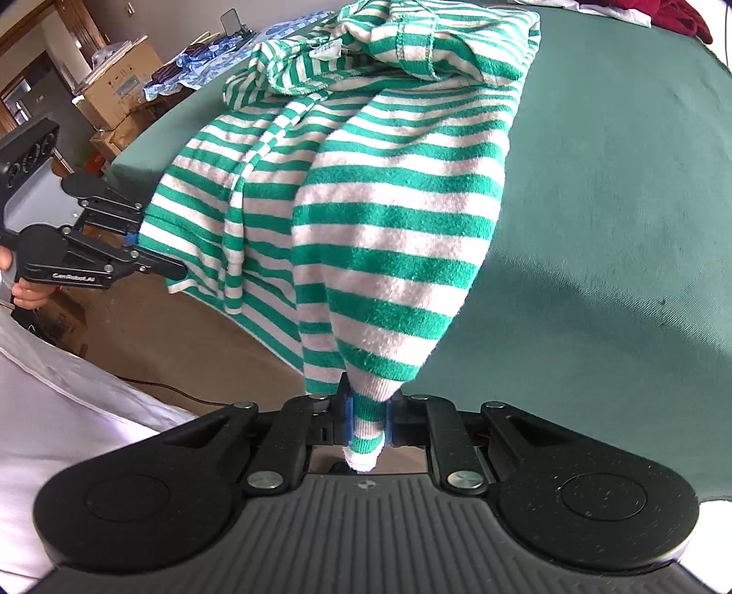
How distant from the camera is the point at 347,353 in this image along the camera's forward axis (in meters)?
0.112

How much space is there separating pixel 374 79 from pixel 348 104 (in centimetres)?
2.5

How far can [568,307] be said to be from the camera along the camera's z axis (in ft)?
0.340

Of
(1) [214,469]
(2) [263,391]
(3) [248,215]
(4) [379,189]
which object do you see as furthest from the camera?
(2) [263,391]

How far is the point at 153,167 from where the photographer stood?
0.874ft

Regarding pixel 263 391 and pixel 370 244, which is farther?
pixel 263 391

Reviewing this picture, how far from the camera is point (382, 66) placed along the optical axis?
0.205 m

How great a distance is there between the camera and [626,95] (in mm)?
149

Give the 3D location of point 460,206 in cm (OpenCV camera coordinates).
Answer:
(3.4, -3.6, 12.1)

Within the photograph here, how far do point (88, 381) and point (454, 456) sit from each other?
0.272 m

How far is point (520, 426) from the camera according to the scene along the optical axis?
76mm

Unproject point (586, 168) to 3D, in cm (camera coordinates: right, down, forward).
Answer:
(9.9, -6.1, 12.4)

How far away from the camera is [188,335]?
3.505 ft

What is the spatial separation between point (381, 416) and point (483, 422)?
0.123ft

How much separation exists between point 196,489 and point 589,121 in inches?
8.86

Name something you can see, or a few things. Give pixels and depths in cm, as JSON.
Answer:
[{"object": "blue patterned cloth", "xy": [219, 50], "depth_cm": 67.9}]

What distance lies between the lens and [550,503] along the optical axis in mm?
46

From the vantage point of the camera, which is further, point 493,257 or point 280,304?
point 280,304
